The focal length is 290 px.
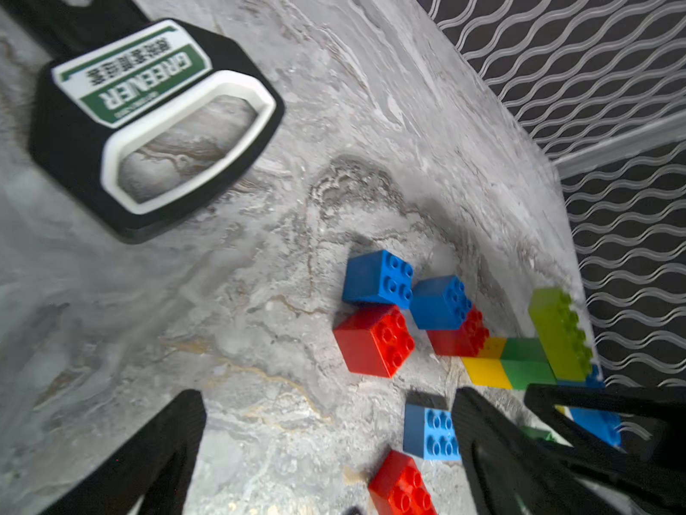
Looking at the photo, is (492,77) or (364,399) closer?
(364,399)

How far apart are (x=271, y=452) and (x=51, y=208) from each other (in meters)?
0.156

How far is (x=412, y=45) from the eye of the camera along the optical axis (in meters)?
0.374

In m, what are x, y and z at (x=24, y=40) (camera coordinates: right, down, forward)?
(-0.145, -0.092, 0.120)

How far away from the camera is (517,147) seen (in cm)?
58.6

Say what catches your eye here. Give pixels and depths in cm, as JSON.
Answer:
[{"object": "lime brick", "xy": [558, 338], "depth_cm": 23.5}]

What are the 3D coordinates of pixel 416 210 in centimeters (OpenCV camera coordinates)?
(7.6, -4.7, 30.5)

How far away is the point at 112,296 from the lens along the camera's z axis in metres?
0.128

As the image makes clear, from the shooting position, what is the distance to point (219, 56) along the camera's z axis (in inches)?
6.44

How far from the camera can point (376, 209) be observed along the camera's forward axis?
262 mm

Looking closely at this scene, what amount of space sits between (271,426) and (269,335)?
47 mm

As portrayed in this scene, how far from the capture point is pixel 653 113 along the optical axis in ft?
2.104

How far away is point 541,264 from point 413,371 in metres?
0.410

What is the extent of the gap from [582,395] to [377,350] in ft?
0.393

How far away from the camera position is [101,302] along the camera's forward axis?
125mm

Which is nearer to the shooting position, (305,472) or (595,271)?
(305,472)

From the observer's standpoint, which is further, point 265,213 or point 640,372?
point 640,372

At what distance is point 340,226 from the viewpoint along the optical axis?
22.9cm
